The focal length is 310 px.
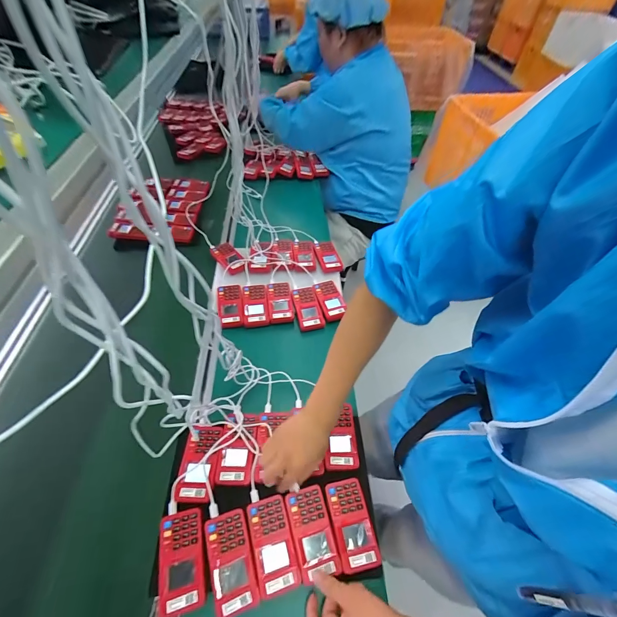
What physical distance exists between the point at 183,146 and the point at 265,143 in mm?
327

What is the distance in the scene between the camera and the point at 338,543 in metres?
0.482

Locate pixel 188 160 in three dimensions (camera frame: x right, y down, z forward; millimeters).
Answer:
(-471, -580, 1213)

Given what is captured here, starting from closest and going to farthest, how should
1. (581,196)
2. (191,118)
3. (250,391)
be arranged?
(581,196) → (250,391) → (191,118)

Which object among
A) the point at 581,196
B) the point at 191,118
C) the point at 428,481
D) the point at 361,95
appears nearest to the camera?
the point at 581,196

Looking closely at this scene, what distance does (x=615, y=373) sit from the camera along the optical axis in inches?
6.43

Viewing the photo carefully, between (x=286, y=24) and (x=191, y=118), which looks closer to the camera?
(x=191, y=118)

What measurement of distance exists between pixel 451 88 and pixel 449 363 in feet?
6.703

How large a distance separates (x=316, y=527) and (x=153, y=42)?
2.663 ft

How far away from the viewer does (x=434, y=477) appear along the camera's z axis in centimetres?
38.3

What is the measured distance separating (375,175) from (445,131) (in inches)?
19.37

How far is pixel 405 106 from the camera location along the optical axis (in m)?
1.105

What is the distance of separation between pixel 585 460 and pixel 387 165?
112.1cm

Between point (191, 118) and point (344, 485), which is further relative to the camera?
point (191, 118)

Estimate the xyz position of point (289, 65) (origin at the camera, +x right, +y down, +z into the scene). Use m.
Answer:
(-0.087, -1.143, 1.456)

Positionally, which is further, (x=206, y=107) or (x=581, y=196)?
(x=206, y=107)

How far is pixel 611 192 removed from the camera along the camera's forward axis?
17.1 centimetres

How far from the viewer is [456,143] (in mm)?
1387

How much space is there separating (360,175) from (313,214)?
0.764 ft

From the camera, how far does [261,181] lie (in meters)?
1.149

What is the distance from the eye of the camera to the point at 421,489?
400 mm

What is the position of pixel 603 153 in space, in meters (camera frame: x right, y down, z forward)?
(0.166, -0.087, 0.174)

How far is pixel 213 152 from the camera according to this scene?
4.074 ft
